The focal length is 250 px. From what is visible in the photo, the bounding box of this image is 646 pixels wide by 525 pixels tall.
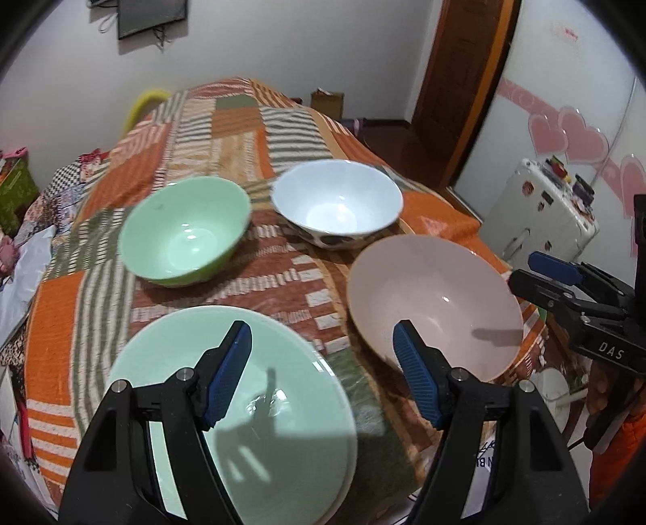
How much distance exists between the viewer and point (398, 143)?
1868 mm

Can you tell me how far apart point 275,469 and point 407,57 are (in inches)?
95.21

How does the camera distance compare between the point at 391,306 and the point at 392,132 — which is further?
the point at 392,132

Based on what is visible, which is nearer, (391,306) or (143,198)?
(391,306)

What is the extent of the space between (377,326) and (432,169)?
182.6cm

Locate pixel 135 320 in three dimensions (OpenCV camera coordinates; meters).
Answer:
(-0.179, 0.056, 0.181)

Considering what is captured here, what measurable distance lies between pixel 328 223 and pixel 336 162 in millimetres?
87

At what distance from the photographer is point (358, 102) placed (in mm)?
1710

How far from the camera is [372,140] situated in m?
1.810

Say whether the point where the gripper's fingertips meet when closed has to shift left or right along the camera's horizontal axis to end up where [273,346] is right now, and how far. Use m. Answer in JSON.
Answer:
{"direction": "left", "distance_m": 0.036}

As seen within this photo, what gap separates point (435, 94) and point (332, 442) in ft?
7.646

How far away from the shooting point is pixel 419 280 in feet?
0.756

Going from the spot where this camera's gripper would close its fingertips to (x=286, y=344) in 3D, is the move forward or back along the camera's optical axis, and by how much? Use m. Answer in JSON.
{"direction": "forward", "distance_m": 0.035}

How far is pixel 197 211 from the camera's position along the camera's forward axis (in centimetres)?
26.4

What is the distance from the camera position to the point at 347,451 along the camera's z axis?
0.396 feet

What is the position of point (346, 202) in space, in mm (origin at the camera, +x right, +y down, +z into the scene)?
(30, -76, 317)

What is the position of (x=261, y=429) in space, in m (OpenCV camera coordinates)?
(-0.043, 0.118, 0.141)

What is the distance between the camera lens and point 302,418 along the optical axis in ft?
0.467

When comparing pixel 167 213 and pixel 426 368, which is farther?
pixel 167 213

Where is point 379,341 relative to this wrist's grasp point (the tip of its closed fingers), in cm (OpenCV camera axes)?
(4.2, 2.6, 4.7)

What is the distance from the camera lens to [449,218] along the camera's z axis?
28.1 cm

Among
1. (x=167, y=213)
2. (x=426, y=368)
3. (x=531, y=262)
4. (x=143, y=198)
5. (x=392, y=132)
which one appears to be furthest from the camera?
(x=392, y=132)

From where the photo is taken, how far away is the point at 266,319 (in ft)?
0.578

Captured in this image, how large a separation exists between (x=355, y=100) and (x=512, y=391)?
2.109 meters

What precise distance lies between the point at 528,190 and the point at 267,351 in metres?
0.886

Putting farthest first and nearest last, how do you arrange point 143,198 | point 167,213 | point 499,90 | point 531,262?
point 499,90, point 143,198, point 167,213, point 531,262

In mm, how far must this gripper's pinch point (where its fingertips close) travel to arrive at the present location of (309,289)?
90
